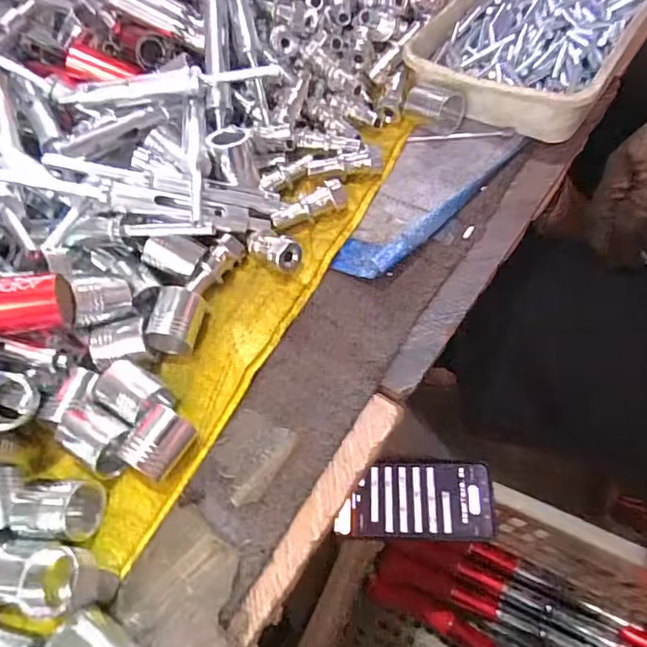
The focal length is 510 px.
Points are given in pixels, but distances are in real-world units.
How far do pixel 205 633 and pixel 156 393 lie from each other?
120 millimetres

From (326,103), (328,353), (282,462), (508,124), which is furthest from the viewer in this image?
(326,103)

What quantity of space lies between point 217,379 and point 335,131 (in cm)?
20.6

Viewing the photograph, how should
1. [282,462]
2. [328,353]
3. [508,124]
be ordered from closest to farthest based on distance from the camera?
[282,462] → [328,353] → [508,124]

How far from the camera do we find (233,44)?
38.8 cm

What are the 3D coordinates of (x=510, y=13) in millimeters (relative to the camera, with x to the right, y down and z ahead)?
(147, -244, 390)

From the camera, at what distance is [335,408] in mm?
281

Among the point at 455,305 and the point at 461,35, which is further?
the point at 461,35

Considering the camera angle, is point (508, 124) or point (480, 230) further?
point (508, 124)

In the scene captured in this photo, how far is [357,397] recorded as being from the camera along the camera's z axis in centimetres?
28.2

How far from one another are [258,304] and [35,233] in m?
0.15

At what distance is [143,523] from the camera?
10.43 inches

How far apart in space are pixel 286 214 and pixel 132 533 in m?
0.21

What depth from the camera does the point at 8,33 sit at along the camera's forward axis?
1.289ft

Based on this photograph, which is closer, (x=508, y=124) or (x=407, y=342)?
(x=407, y=342)

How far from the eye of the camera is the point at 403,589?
684 millimetres

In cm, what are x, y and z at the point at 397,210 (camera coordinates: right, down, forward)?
(5.1, -7.7, 34.3)

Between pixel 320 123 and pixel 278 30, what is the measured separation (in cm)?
8.3

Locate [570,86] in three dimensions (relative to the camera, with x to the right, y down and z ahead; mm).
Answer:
(171, -163, 342)

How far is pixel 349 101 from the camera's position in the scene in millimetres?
383

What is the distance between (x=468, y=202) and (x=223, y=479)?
230 mm

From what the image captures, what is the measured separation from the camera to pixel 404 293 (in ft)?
1.02

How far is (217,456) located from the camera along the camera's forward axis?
0.28m
